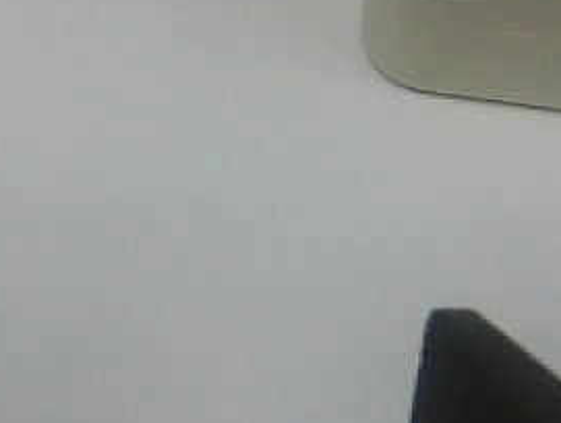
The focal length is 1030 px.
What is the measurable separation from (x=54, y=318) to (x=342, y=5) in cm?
21.7

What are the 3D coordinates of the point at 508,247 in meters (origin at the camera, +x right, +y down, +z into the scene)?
(0.092, 0.014, 0.439)

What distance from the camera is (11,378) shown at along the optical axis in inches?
15.08

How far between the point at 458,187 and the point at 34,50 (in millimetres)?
203

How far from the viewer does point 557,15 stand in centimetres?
42.4

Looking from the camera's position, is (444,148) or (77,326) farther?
(444,148)

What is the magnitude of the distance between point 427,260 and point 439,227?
0.058 ft

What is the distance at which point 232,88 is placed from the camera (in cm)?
47.4

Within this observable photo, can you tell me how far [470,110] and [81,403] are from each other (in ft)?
0.72

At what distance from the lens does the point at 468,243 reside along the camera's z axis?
1.437 feet

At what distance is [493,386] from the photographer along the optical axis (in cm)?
10.2

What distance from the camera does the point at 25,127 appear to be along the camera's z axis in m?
0.45

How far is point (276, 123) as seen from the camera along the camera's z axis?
18.28 inches

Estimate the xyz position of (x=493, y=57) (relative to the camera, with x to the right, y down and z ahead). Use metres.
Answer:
(0.091, -0.066, 0.451)

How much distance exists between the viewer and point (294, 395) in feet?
1.29

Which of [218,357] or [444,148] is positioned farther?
[444,148]

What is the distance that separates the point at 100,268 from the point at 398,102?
159 mm

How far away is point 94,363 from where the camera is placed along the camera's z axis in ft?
1.28

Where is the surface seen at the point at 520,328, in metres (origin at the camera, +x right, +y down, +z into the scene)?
(0.091, 0.044, 0.418)

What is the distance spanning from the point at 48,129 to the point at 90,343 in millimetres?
106
